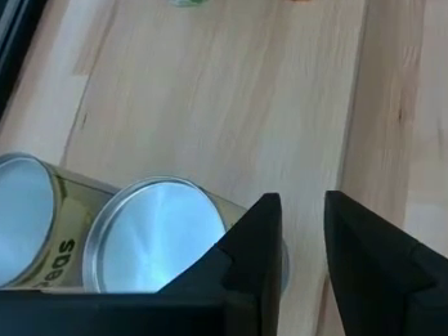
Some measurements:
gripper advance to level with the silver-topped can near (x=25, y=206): 8.4 centimeters
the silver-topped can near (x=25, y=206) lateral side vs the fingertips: left
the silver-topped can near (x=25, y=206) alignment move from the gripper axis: 12.8 centimeters left / 4.6 centimeters down
